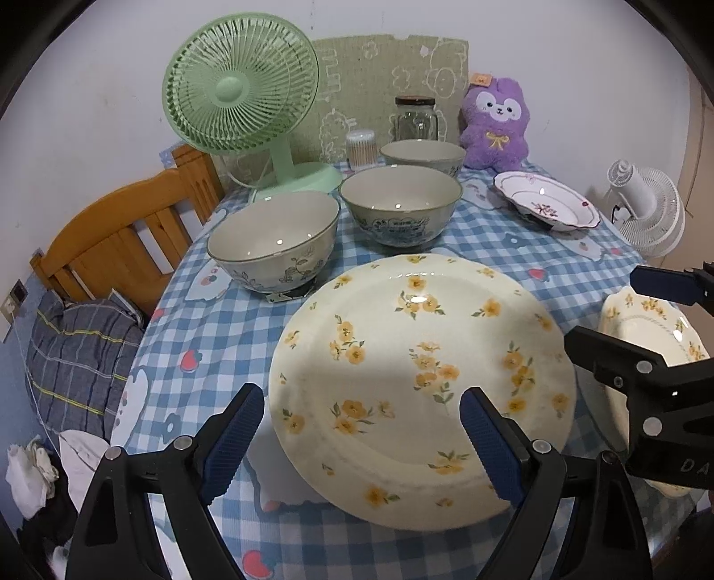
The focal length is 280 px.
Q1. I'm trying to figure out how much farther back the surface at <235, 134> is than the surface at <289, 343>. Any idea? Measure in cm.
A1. 8.8cm.

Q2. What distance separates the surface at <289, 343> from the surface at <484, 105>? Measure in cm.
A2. It's about 53.1cm.

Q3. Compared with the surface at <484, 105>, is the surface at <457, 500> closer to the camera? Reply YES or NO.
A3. YES

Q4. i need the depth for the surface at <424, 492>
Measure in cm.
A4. That's 11.4cm.

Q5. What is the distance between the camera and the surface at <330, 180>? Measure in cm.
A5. The depth is 42.5cm.

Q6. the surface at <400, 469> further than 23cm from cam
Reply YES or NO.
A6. NO

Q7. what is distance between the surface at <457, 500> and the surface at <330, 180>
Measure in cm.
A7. Close to 45.9cm.

